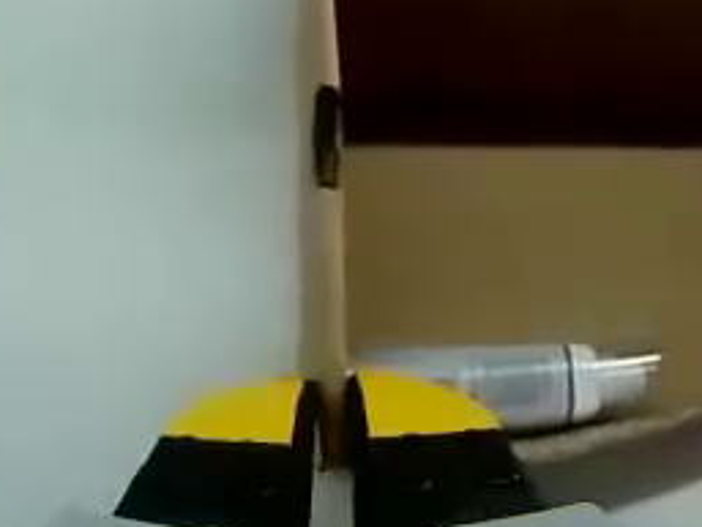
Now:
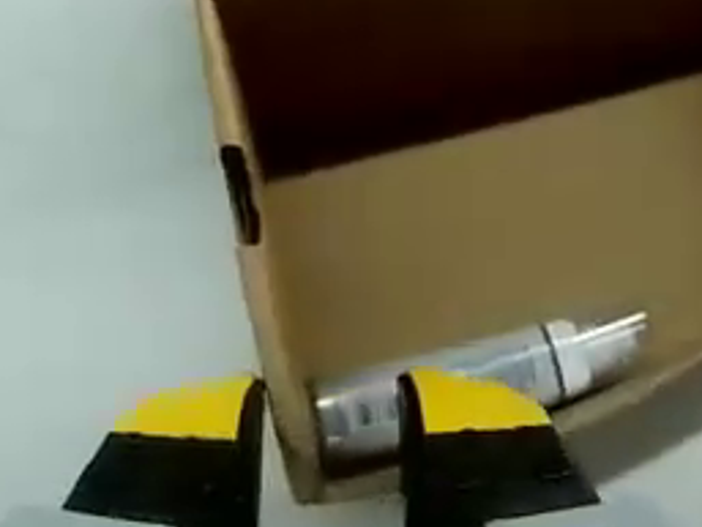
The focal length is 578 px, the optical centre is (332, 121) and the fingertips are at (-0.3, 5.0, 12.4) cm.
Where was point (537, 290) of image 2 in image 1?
[564, 310]
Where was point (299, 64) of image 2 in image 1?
[394, 32]
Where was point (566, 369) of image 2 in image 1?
[579, 393]
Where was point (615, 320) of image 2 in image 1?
[632, 356]
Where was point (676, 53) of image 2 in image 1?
out of view
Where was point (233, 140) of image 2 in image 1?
[331, 82]
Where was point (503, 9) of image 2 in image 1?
[592, 33]
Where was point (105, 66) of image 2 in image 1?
out of view
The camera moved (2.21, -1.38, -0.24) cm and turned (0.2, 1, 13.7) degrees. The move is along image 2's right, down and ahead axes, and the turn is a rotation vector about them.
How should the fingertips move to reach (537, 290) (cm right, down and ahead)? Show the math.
Same point in image 1: (564, 310)
Lens distortion: too large to triangulate
Depth by eye: about 20.9 cm
Right of the camera: about 8.0 cm
Down from the camera: about 6.6 cm
From the fingertips = (right, down, depth) - fingertips = (8.0, 6.6, 20.9) - (-0.3, 5.0, 12.4) = (8.3, 1.6, 8.5) cm
Between the fingers? no
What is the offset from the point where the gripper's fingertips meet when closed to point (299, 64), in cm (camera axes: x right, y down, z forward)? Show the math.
Same point in image 1: (394, 32)
Lens distortion: small
Without the rotation = (394, 32) rotated by (-0.2, -1, -13.7) degrees = (361, 23)
Parallax in x = 361 - 299 = 62 px
Pixels from centre = 361 - 332 = 29 px
Depth = (focal length * move right - pixels from centre * move ahead) / parallax = (578 * 2.21 - 29 * (-0.24)) / 62 = (1277.38 - (-6.96)) / 62 = 1284.34 / 62 = 20.7 cm
Right of the camera = (x - centre x) * depth / focal length = (299 - 332) * 20.7 / 578 = -1.2 cm
Down from the camera = (y - centre y) * depth / focal length = (64 - 121) * 20.7 / 578 = -2.0 cm
From the fingertips = (right, down, depth) - fingertips = (-1.2, -2.0, 20.7) - (-0.3, 5.0, 12.4) = (-0.9, -7.0, 8.3) cm
Between the fingers? no
